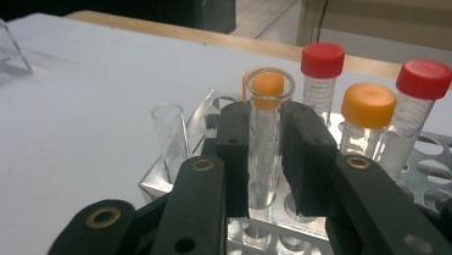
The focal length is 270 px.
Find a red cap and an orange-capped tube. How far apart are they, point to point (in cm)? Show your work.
Red cap: pixel (322, 54), depth: about 12.8 cm
Orange-capped tube: pixel (368, 99), depth: about 10.8 cm
Offset across the image: about 2.7 cm
Depth offset = 12.8 - 10.8 = 2.0 cm
Total distance = sqrt(offset across the image^2 + depth offset^2) = sqrt(2.7^2 + 2.0^2) = 3.4 cm
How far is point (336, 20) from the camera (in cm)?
137.3
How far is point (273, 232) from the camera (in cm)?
13.3
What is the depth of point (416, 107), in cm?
12.4
